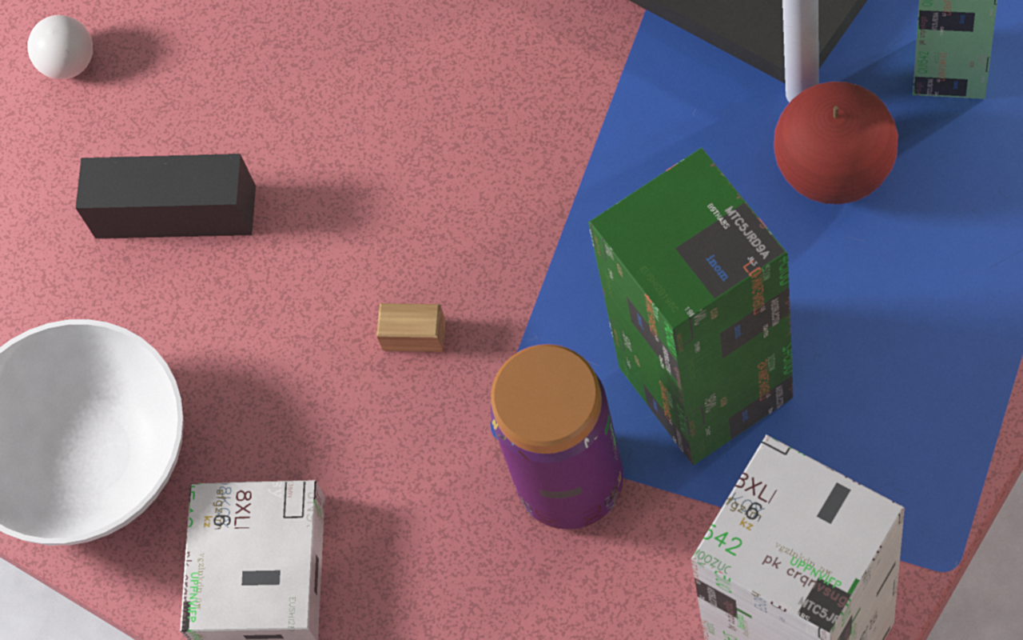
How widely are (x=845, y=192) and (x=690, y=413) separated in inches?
6.99

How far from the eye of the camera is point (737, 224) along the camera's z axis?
1.211 meters

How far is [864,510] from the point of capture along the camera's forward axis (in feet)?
3.759

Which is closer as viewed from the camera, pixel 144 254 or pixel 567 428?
pixel 567 428

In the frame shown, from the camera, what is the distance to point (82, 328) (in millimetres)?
1409

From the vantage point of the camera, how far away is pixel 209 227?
145.8cm

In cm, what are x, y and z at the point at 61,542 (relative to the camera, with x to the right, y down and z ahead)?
(-25.1, 12.4, 135.4)

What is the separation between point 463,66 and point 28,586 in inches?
33.96

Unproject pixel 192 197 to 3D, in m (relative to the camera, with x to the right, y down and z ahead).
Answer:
(-0.188, -0.072, 1.432)

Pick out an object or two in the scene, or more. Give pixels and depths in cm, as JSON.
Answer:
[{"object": "bowl", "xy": [83, 430], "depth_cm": 142.4}, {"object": "box", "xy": [798, 555], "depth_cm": 114.1}]

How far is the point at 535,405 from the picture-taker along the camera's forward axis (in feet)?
4.111

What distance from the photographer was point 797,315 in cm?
140.3

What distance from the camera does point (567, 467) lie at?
1271 mm

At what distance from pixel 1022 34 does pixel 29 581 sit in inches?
42.88

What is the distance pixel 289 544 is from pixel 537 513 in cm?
14.0

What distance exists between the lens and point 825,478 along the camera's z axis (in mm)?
1154

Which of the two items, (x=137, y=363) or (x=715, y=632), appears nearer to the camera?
(x=715, y=632)

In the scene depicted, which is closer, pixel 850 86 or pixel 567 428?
pixel 567 428
